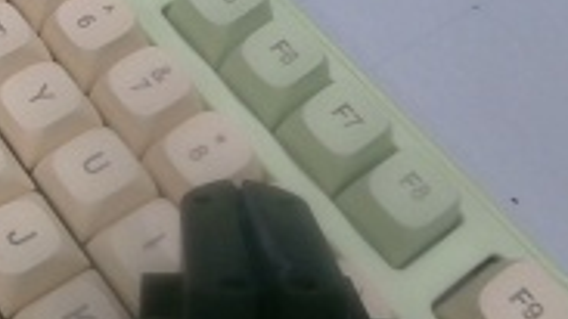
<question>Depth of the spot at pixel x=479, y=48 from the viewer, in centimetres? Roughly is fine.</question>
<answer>22</answer>
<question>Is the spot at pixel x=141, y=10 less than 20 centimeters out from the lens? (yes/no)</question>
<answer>Yes</answer>
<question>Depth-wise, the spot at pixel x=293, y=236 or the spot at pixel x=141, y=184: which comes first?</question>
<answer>spot at pixel x=293, y=236</answer>
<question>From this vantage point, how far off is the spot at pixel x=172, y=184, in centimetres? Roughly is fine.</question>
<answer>12</answer>
